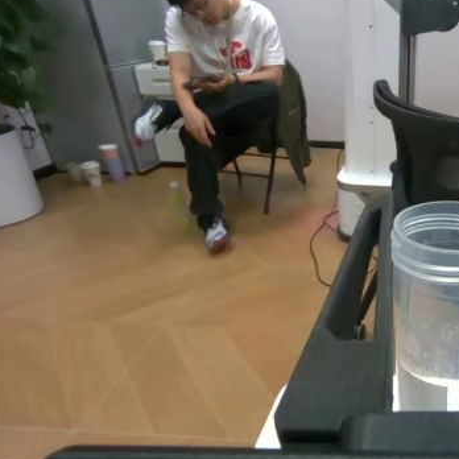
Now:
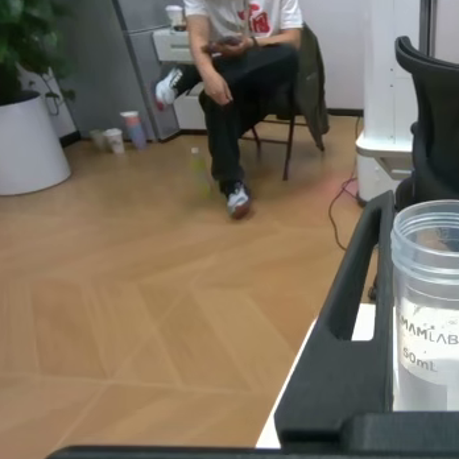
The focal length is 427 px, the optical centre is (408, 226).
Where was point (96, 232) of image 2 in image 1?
[68, 269]
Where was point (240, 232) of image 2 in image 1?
[219, 268]
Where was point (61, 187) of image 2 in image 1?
[32, 222]
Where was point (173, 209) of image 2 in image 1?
[150, 243]
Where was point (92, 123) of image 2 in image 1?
[69, 156]
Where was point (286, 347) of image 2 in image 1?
[266, 390]
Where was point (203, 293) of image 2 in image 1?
[178, 332]
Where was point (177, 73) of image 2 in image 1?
[157, 109]
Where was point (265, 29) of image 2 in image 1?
[248, 66]
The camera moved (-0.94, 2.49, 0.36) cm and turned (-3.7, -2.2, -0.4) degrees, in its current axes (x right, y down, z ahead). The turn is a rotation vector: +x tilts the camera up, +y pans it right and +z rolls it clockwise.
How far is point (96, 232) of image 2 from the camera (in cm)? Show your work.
Match in image 1: (68, 269)
Lens distortion: small
With the camera's turn undone = (68, 269) rotated by (3.7, 2.2, 0.4) degrees = (95, 238)
Parallax in y = 238 − 232 = 6 px, too small to triangulate
Estimated depth ≈ 171.4 cm
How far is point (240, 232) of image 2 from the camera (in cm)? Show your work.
Match in image 1: (219, 268)
Lens distortion: small
With the camera's turn undone = (219, 268) rotated by (3.7, 2.2, 0.4) degrees = (239, 239)
Parallax in y = 239 − 232 = 7 px, too small to triangulate
Estimated depth ≈ 171.9 cm
